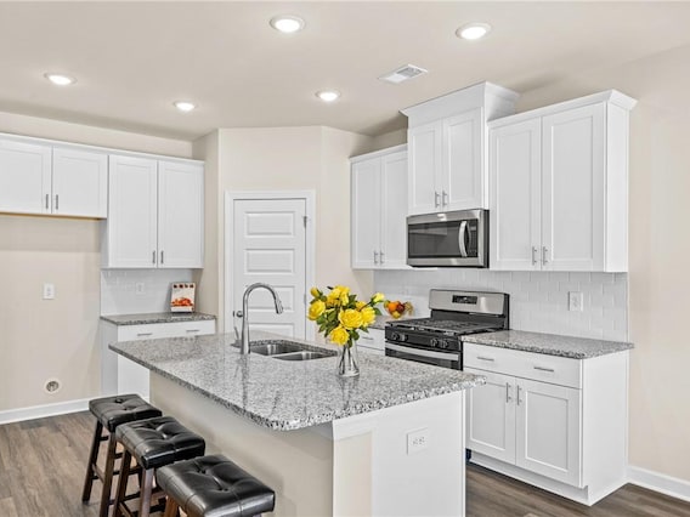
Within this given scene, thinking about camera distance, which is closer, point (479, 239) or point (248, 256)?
point (479, 239)

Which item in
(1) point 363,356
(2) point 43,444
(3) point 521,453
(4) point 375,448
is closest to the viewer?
(4) point 375,448

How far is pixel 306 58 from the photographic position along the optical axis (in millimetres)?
3297

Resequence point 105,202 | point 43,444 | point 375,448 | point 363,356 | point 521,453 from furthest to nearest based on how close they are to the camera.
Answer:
point 105,202
point 43,444
point 521,453
point 363,356
point 375,448

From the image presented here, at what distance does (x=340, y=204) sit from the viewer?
5019mm

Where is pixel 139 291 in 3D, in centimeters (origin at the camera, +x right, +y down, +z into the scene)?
(-202, 33, 515)

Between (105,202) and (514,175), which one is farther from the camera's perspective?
(105,202)

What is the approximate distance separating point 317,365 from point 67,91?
2961 millimetres

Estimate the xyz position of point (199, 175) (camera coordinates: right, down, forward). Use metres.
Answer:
(-1.45, -0.83, 5.22)

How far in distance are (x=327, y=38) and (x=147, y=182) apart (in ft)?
8.73

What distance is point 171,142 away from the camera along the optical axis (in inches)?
212

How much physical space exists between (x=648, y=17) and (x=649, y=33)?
0.72ft

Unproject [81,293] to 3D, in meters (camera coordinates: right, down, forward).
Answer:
(-2.43, 0.32, 4.84)

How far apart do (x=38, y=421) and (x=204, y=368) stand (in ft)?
9.79

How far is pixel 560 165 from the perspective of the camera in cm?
331

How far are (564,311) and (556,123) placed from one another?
126 centimetres

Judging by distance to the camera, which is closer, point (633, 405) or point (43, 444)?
point (633, 405)

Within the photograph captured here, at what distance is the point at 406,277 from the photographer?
4.86 m

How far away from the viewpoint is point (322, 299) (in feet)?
7.19

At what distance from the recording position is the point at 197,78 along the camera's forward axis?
11.9ft

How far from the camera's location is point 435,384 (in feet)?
6.94

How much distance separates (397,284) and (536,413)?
2.02m

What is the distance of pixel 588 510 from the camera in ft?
9.66
